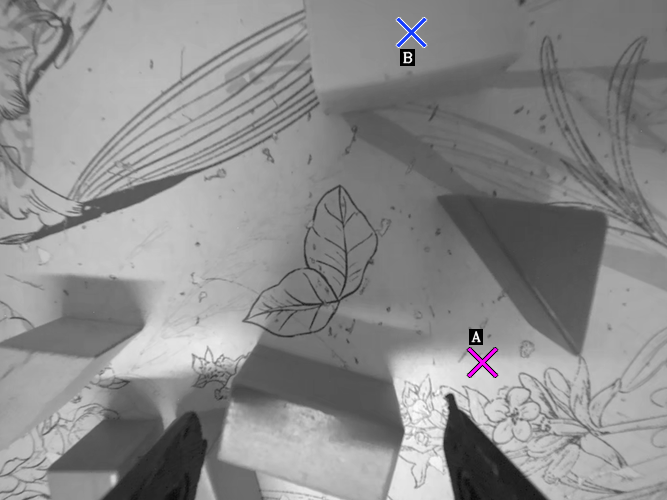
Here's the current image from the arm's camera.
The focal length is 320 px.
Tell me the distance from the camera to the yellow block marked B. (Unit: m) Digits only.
0.092
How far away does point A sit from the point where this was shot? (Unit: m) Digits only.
0.132
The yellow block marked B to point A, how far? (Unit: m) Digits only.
0.114
